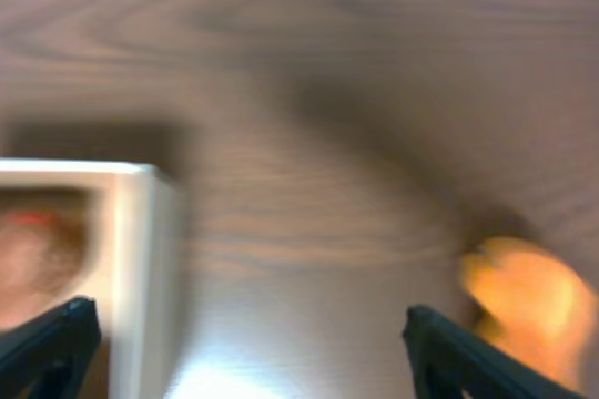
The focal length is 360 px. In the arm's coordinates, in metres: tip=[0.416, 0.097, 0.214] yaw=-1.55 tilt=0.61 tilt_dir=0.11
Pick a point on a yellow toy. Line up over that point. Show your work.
Yellow toy: pixel (541, 305)
Spot straight below the gripper: (264, 283)
Error right in the image ≈ 0.194 m
Error up in the image ≈ -0.010 m
Image right, in the arm's axes = (cos(yaw), sin(yaw)) = (cos(-1.55), sin(-1.55)) = (0.021, -1.000)
Image up, in the arm's axes = (-sin(yaw), cos(yaw)) = (1.000, 0.021)
Move = error right × image right + error up × image up = 0.194 × (0.021, -1.000) + (-0.010) × (1.000, 0.021) = (-0.006, -0.194) m
Goal = tip + move = (0.416, 0.097) + (-0.006, -0.194) = (0.410, -0.097) m
Distance to move = √((-0.006)² + (-0.194)²) = 0.194 m
Lined up already (within 0.02 m)? 0.194 ≥ 0.02, so no
